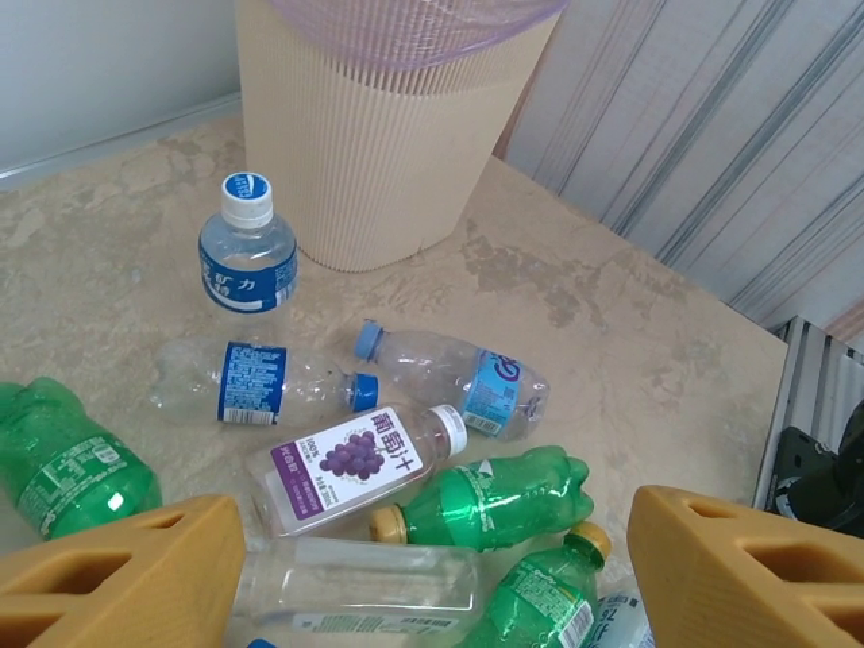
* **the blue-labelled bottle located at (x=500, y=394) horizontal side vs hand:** right
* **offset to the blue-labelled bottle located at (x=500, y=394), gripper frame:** right by 5.5 cm, then down by 16.2 cm, then forward by 27.8 cm
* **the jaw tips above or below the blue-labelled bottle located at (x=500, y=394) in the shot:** below
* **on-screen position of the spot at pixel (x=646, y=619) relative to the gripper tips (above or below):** below
